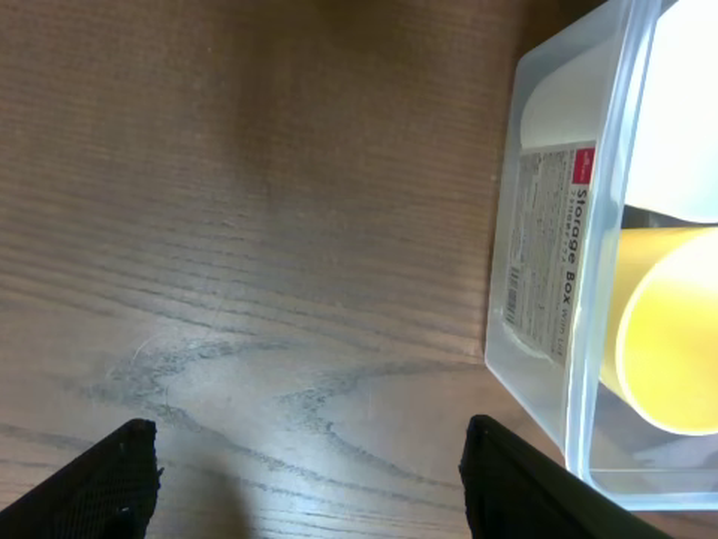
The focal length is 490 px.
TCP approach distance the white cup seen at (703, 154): 99 millimetres.
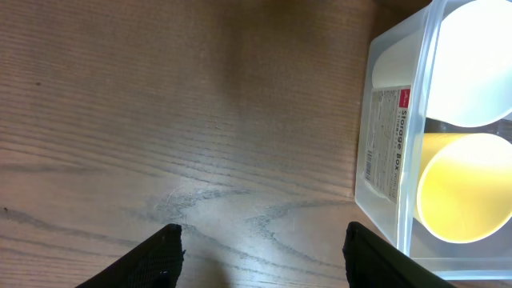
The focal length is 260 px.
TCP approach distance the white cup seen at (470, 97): 99 millimetres.
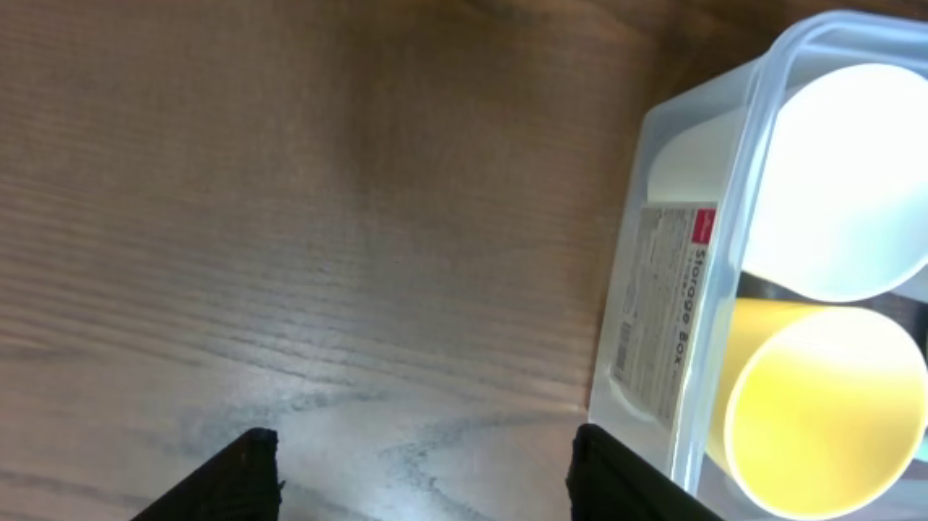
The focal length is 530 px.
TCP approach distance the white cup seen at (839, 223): 100 millimetres.
